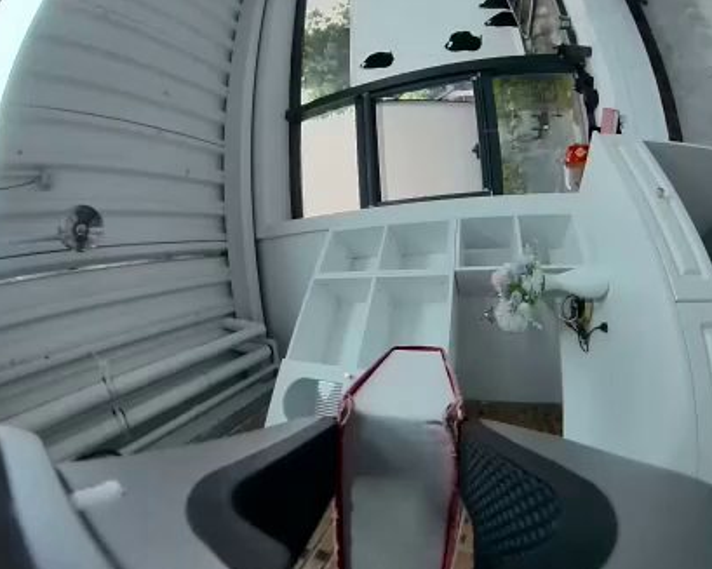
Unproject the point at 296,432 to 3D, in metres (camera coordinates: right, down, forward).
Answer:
(-0.020, 0.047, 0.077)

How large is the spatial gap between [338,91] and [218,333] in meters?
2.080

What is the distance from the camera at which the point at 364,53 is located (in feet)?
5.702

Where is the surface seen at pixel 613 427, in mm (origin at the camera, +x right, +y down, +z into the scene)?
(678, 387, 444)

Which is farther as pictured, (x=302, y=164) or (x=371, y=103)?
(x=302, y=164)

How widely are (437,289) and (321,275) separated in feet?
1.788

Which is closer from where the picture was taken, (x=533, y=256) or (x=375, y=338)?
(x=533, y=256)

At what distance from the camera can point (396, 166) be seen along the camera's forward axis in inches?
74.74

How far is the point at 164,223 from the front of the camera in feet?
5.308

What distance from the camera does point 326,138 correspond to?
6.783 feet

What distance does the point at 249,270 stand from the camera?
196.1cm

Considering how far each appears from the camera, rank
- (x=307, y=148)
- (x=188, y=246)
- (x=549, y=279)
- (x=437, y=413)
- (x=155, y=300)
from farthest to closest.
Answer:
(x=307, y=148)
(x=188, y=246)
(x=155, y=300)
(x=549, y=279)
(x=437, y=413)

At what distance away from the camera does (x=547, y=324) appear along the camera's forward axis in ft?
3.744

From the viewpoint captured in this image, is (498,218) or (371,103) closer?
(498,218)

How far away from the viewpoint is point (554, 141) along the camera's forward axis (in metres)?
1.347

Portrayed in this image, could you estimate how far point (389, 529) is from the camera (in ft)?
0.258

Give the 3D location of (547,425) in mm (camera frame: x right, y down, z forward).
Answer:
(933, 709, 992)

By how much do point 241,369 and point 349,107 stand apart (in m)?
2.063

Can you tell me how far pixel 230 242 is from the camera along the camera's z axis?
1985 mm

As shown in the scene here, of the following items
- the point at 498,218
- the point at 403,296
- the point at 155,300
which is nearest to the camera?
the point at 498,218

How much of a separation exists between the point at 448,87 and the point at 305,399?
2.119m

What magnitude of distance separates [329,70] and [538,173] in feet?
6.191

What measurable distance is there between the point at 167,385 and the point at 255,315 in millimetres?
810
